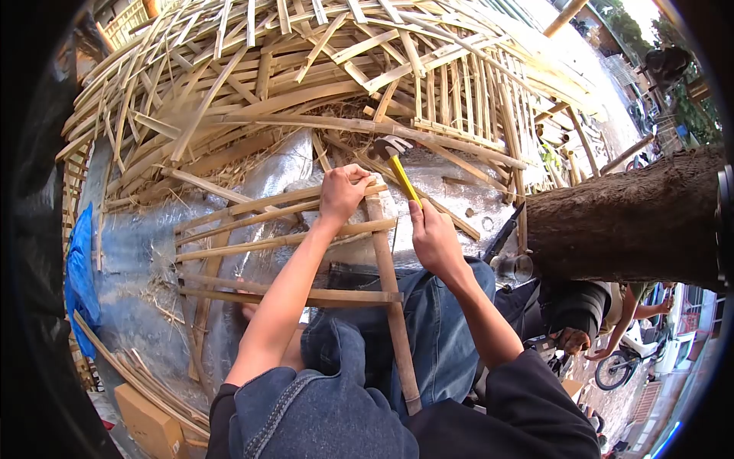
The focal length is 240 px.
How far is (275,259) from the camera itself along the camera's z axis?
1.649ft

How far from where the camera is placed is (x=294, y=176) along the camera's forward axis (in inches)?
21.37

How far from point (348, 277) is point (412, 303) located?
151 mm

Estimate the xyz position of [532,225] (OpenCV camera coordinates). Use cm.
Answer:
(46.0, 0.1, 57.9)

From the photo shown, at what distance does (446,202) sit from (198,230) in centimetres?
65.6

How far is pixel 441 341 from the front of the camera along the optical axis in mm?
407

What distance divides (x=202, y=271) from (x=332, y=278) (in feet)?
1.099

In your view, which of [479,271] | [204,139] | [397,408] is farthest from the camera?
[204,139]

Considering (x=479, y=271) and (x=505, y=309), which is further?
(x=505, y=309)

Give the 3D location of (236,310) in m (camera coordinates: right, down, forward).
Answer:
(-0.304, 0.185, 0.424)

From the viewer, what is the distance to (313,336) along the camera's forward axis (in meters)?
0.418

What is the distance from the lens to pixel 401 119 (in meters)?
0.658

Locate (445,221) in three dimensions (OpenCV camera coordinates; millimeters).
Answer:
(105, -6, 345)

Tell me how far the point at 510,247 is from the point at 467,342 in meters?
0.332

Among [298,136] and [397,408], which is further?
[298,136]

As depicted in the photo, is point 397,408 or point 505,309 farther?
point 505,309

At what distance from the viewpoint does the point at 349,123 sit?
466 mm

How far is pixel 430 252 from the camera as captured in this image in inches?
12.99

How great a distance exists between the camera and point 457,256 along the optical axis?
0.330 metres

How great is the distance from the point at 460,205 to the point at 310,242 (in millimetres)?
420

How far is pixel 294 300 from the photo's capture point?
12.58 inches

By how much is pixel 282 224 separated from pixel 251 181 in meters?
0.146

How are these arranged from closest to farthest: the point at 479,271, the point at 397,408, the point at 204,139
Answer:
the point at 397,408
the point at 479,271
the point at 204,139
